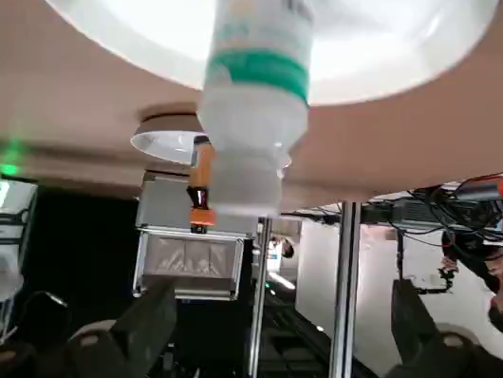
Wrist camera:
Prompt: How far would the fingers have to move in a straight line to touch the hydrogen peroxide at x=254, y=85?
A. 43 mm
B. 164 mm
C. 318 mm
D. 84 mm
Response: D.

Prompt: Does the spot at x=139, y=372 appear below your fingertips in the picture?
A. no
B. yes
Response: B.

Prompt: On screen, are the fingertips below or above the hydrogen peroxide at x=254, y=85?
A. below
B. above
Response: A.

